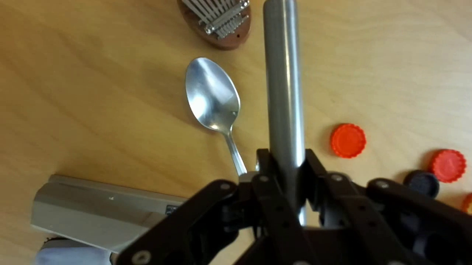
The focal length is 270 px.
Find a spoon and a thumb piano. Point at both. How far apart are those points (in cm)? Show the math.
Spoon: at (211, 94), depth ≈ 22.8 cm
Thumb piano: at (225, 22), depth ≈ 21.8 cm
Gap across the image ≈ 5.8 cm
Depth gap = 22.8 − 21.8 = 1.0 cm
Distance = √(gap across the image² + depth gap²) = √(5.8² + 1.0²) = 5.9 cm
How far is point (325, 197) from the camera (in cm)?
12.3
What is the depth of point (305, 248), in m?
0.076
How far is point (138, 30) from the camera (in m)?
0.228
